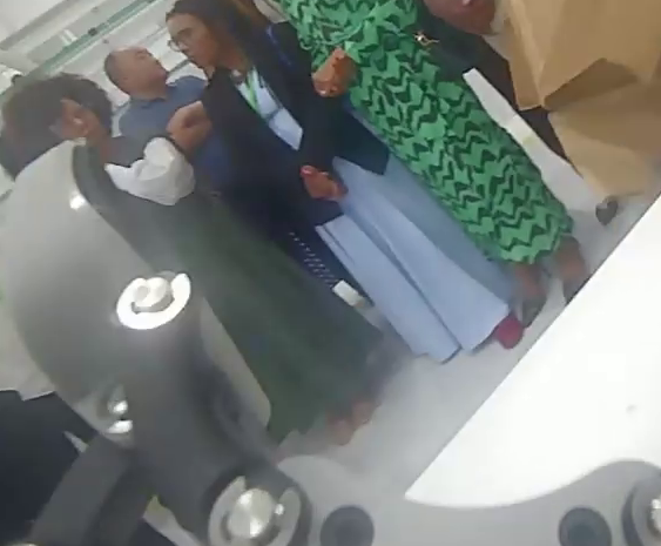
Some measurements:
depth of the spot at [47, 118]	1.940 meters.
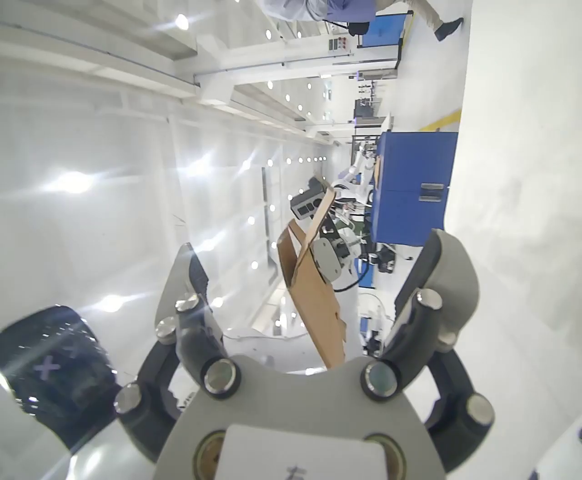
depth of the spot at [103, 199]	2.997 meters.
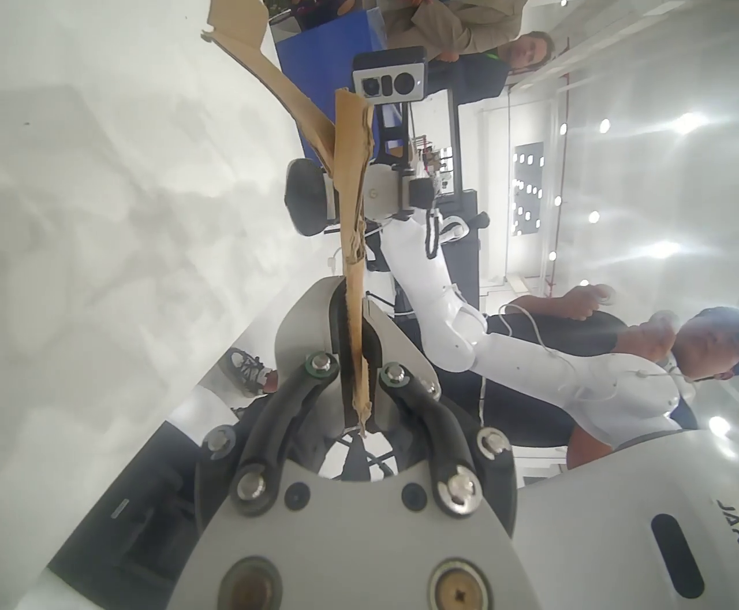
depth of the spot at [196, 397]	0.657 meters.
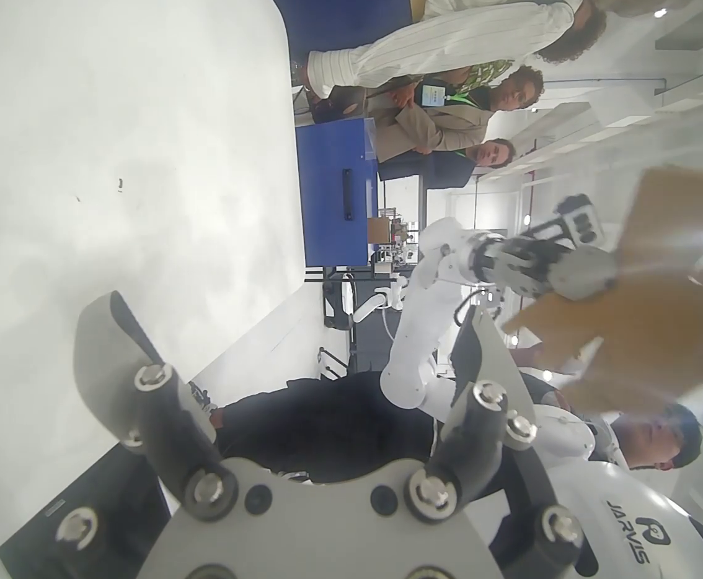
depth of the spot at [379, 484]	0.061 meters.
